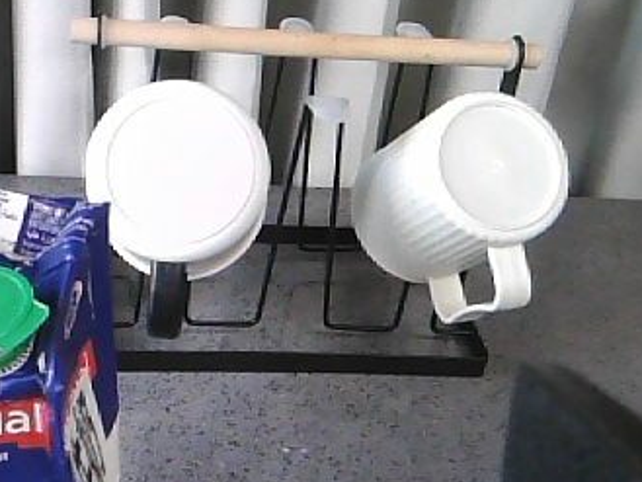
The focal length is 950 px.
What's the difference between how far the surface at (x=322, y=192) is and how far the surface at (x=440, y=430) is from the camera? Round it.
The surface at (x=322, y=192) sits 17 centimeters further back.
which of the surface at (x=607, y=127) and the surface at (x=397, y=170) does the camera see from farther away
It's the surface at (x=607, y=127).
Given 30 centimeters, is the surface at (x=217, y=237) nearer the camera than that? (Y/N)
N
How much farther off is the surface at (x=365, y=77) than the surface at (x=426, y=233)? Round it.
About 19 centimeters.
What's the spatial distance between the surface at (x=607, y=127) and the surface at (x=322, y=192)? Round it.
Just about 23 centimeters.
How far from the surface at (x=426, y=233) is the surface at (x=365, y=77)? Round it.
It's about 22 centimeters.
